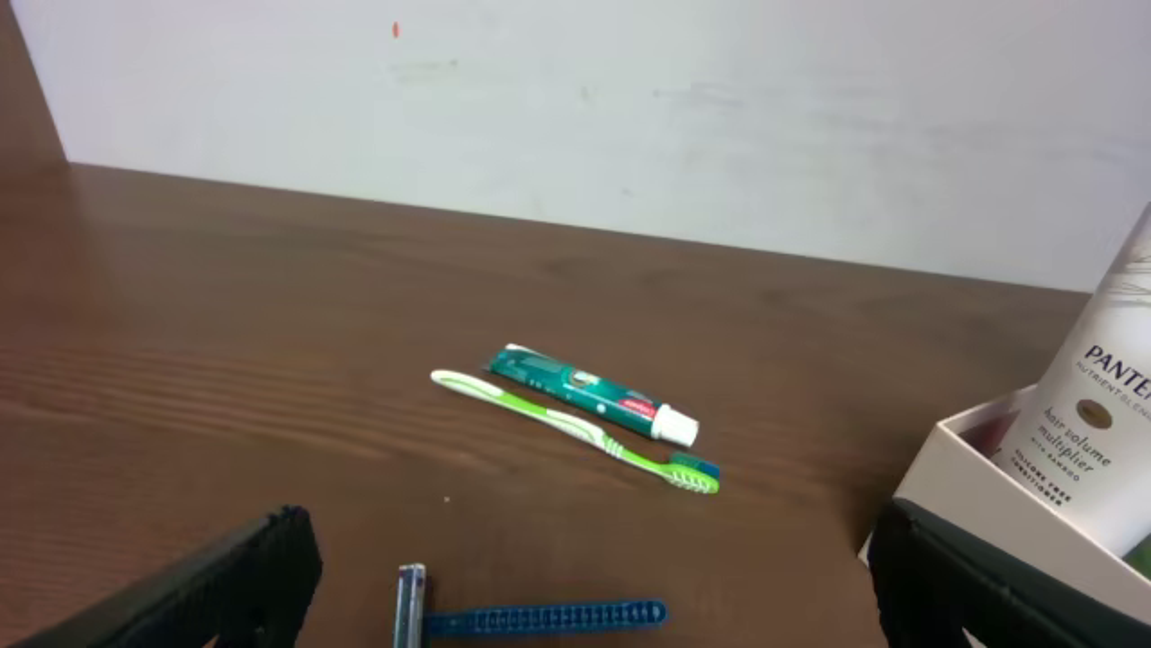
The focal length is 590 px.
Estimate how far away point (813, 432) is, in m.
0.378
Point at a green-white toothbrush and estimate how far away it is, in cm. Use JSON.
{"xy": [689, 474], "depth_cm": 32.3}
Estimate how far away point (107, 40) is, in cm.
54.9
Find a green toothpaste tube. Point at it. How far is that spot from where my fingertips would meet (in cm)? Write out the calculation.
Where the fingertips would meet: pixel (574, 532), depth ≈ 9.5 cm
Green toothpaste tube: pixel (617, 404), depth ≈ 35.2 cm
Forward = object depth - fingertip depth = 35.2 - 9.5 = 25.7 cm
Right of the fingertips ≈ 2.3 cm
Down from the fingertips ≈ 1.3 cm
Total distance = √(forward² + right² + down²) = √(25.7² + 2.3² + 1.3²) = 25.8 cm
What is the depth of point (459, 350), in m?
0.410
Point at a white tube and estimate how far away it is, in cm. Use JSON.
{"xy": [1072, 452], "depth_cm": 21.5}
